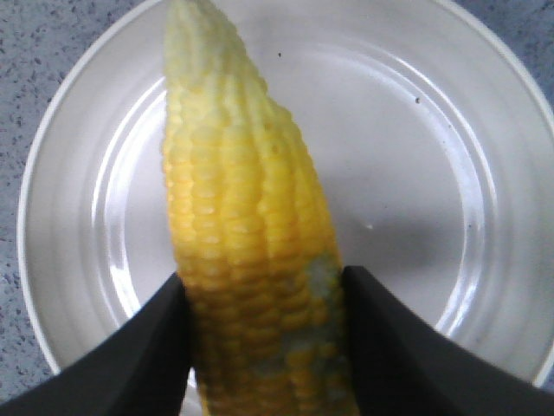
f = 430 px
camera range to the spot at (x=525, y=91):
13.1 cm
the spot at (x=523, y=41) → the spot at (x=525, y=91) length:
4.3 cm
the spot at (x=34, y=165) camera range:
15.1 cm
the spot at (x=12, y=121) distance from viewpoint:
17.8 cm
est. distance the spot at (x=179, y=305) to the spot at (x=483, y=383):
6.0 cm
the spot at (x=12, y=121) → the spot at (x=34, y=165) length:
4.1 cm
